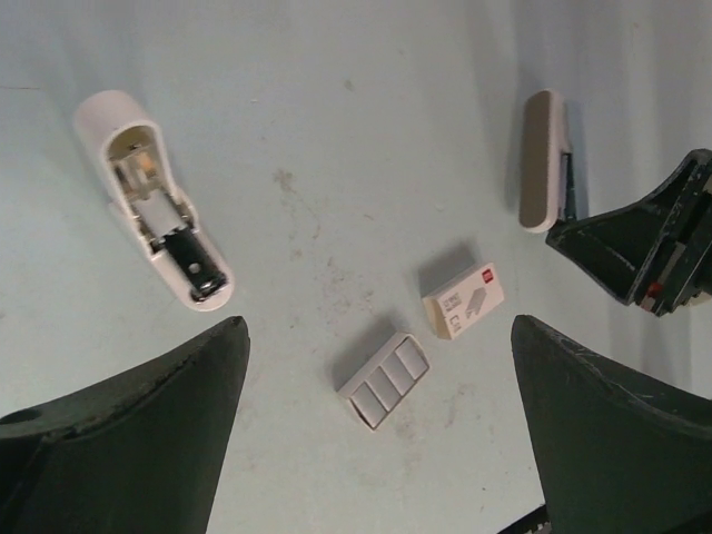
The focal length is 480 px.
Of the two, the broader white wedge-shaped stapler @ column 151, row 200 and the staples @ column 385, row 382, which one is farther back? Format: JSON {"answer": "staples"}
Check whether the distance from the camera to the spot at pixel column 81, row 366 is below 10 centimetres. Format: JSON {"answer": false}
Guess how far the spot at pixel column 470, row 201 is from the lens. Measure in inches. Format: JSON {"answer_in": 12.9}
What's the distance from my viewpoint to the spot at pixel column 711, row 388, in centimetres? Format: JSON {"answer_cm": 51.6}
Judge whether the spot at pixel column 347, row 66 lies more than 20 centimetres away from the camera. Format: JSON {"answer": true}
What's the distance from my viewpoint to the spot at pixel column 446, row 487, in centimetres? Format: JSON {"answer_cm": 32.2}
